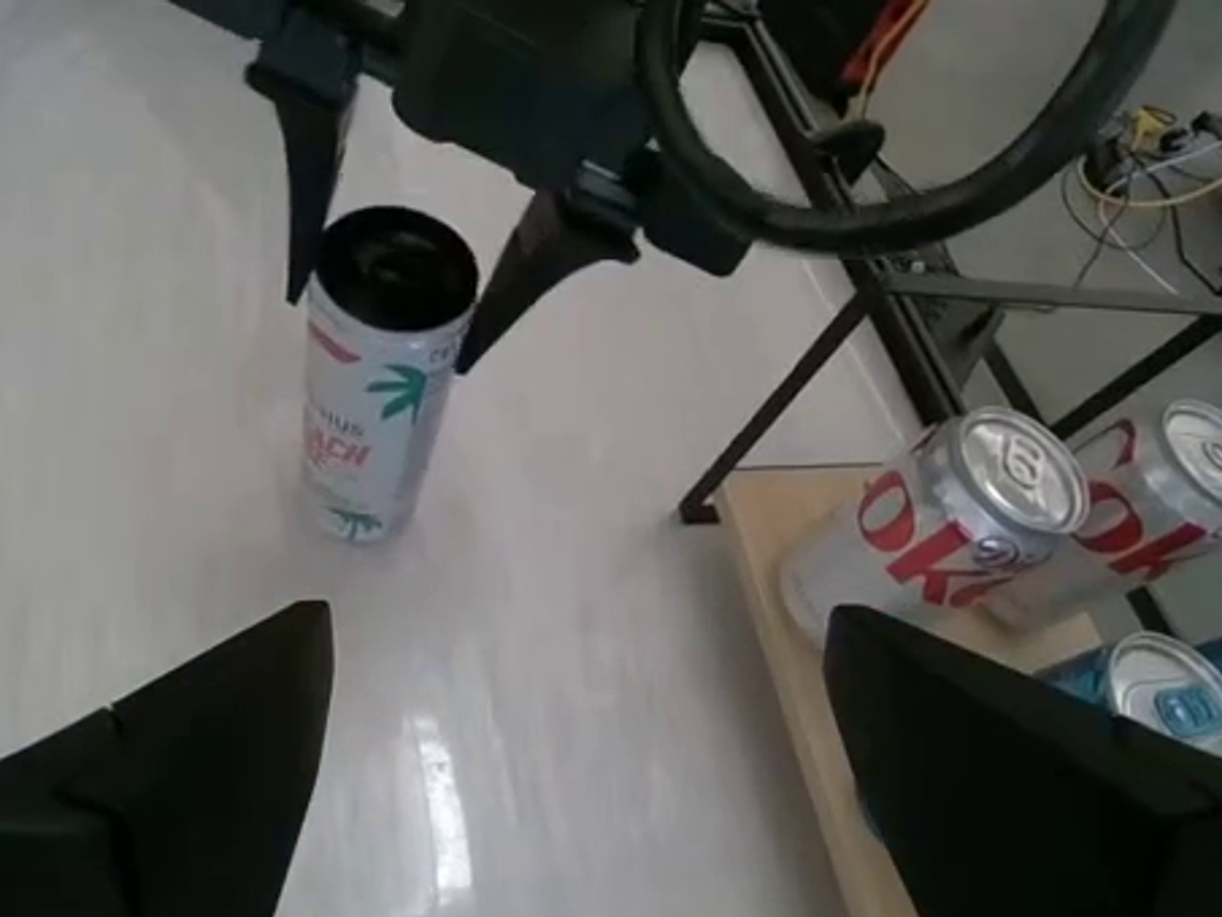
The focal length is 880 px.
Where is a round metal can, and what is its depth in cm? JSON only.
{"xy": [1180, 469], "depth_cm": 35.0}
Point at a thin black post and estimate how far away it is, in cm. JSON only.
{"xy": [698, 512], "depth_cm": 48.3}
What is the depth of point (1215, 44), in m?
3.49
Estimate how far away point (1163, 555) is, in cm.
37.0
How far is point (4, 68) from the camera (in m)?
0.52
